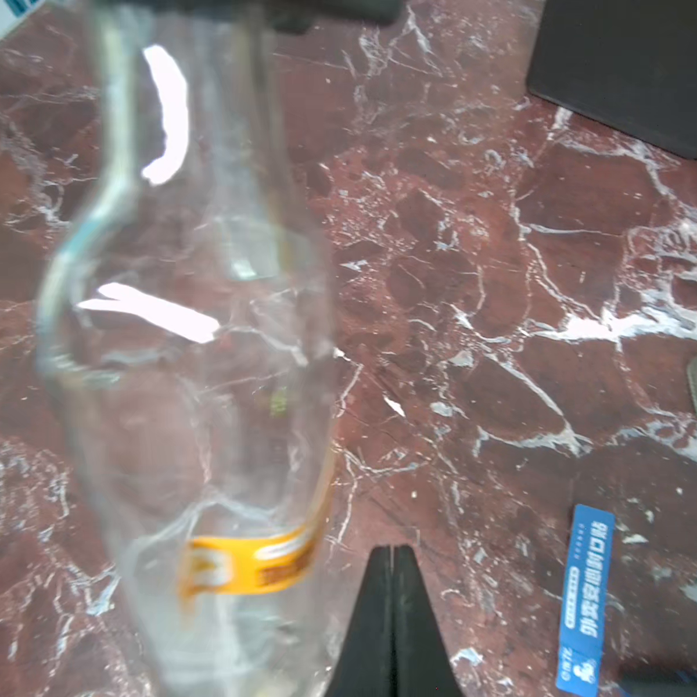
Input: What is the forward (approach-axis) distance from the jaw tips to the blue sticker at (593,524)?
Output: 8.5 centimeters
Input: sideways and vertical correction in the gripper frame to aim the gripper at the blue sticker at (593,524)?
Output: right 10.8 centimeters and down 8.5 centimeters
